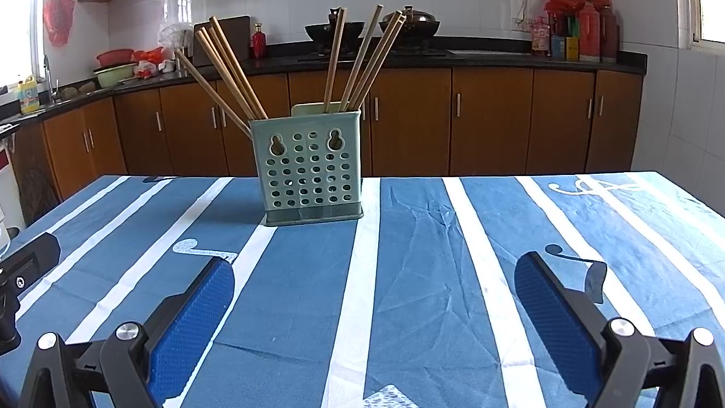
Question: Ignore everything else; how wide is the small grey perforated holder at (x=307, y=154) in meters?
Answer: Around 0.127 m

Question: How far is the small grey perforated holder at (x=307, y=154) located from the striped cloth at (x=374, y=369) in meters?
Answer: Around 0.257 m

Question: So how far away from us is the small grey perforated holder at (x=307, y=154) in this picture in meters?
Answer: Around 0.401 m

